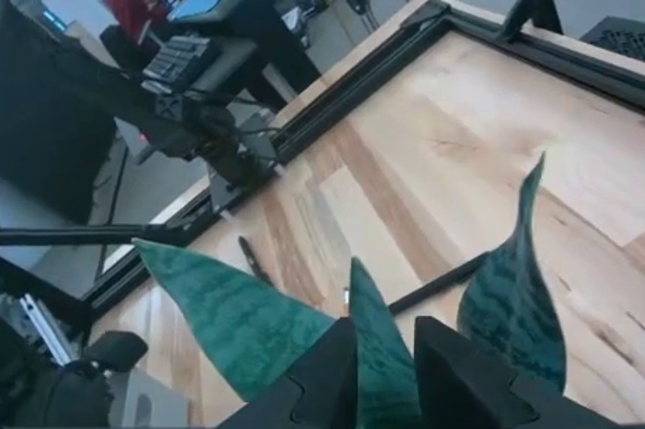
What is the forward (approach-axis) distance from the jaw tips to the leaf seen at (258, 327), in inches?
Approx. 1.9in.
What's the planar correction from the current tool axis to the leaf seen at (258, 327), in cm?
The gripper should go 4.1cm to the left and 2.7cm down.
